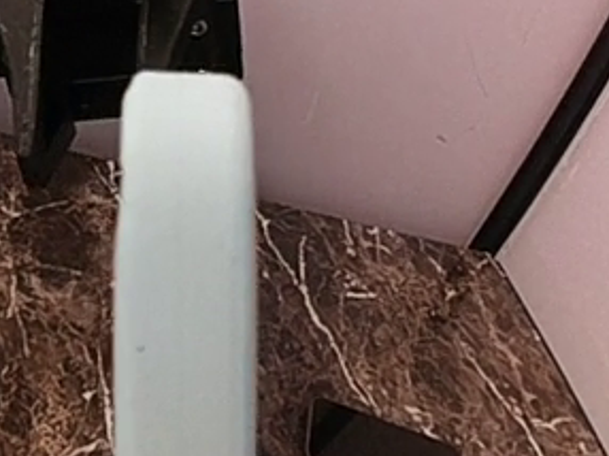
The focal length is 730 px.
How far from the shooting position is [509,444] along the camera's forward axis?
2.172 feet

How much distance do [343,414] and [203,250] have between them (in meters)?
0.548

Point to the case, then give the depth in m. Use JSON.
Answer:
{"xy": [184, 329], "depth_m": 0.060}

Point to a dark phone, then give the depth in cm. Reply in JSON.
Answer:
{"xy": [386, 452], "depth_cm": 57.4}

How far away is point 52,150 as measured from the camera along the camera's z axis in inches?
9.19

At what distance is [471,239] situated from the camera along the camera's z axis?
39.88 inches

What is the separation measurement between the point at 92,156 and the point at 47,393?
33.2 centimetres

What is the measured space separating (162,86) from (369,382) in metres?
0.605

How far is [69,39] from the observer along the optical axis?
265mm

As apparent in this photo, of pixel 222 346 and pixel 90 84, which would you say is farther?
pixel 90 84

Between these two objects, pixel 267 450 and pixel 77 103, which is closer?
pixel 77 103

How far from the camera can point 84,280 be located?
58.2 cm

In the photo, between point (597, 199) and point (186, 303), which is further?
point (597, 199)

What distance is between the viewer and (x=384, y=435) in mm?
587

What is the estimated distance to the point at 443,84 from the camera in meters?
0.838

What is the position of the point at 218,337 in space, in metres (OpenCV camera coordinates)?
(-0.007, 0.009, 0.061)

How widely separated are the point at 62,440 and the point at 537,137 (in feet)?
2.332

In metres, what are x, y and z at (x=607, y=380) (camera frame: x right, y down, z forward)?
(0.342, 0.177, 0.770)

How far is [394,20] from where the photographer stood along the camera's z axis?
77.0 cm
